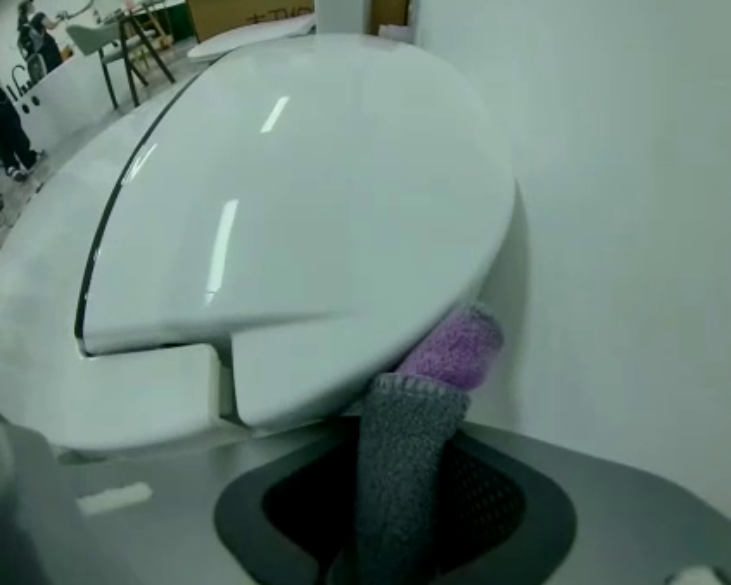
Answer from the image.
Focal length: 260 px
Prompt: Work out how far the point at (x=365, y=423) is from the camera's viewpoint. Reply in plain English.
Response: Measured from the camera, the point at (x=365, y=423) is 8.3 centimetres away.

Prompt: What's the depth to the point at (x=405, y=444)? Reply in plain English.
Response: Seen from the camera, the point at (x=405, y=444) lies at a depth of 7.6 centimetres.

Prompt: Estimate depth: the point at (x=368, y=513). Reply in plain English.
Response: Relative to the camera, the point at (x=368, y=513) sits at a depth of 7.4 centimetres.

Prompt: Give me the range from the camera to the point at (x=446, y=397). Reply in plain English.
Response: In camera coordinates, the point at (x=446, y=397) has a depth of 7.8 centimetres.

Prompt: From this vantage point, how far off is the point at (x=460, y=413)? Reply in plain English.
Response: The point at (x=460, y=413) has a depth from the camera of 7.9 centimetres.

